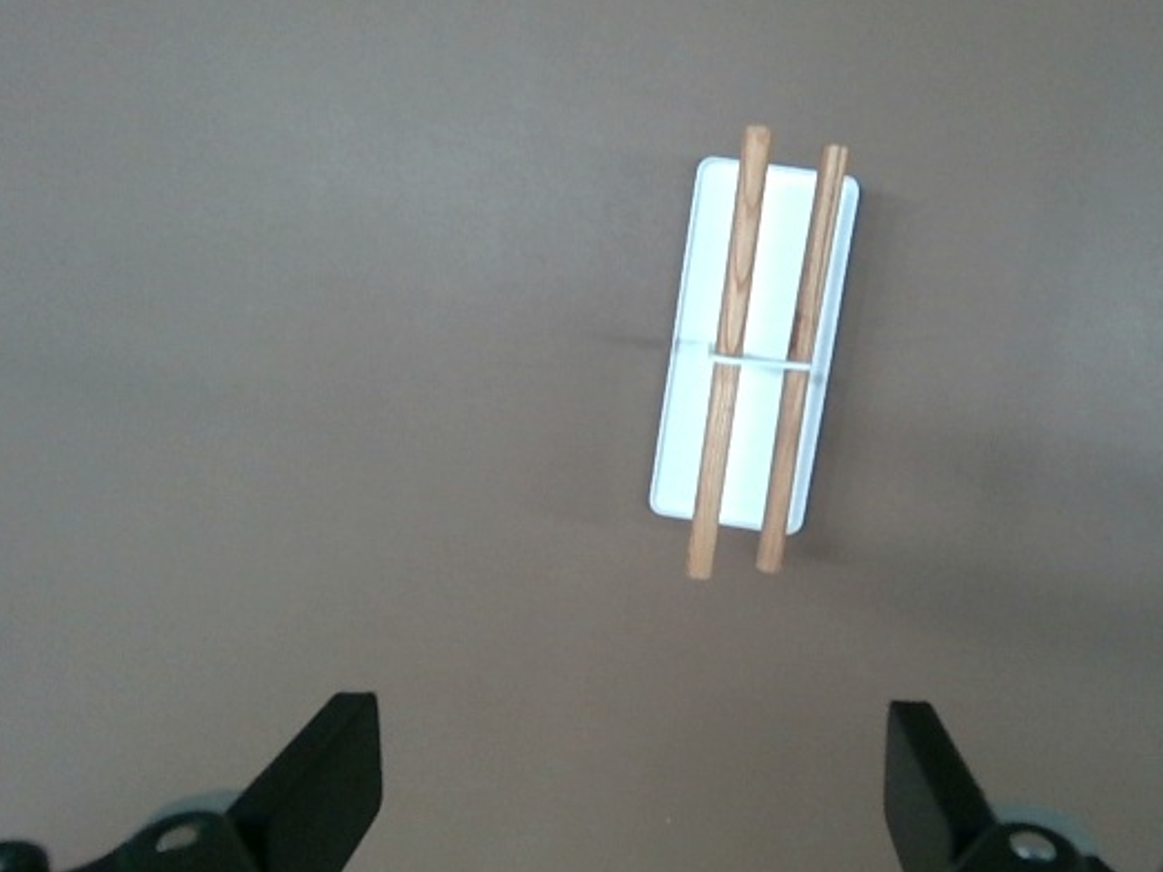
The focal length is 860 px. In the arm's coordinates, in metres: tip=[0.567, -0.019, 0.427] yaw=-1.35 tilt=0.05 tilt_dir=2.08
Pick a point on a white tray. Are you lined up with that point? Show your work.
White tray: pixel (786, 183)
Where the gripper would land: (699, 478)
Gap right in the picture ≈ 0.055 m
Gap up in the picture ≈ 0.174 m
Picture right, in the arm's axes = (cos(yaw), sin(yaw)) = (cos(-1.35), sin(-1.35)) = (0.219, -0.976)
Picture up, in the arm's axes = (-sin(yaw), cos(yaw)) = (0.976, 0.219)
Move = gap right · picture right + gap up · picture up = 0.055 · (0.219, -0.976) + 0.174 · (0.976, 0.219) = (0.182, -0.016) m
Goal = tip + move = (0.567, -0.019) + (0.182, -0.016) = (0.749, -0.035) m
Length of the move = √(0.182² + (-0.016)²) = 0.183 m
Lined up (within 0.02 m)? 0.183 ≥ 0.02, so no
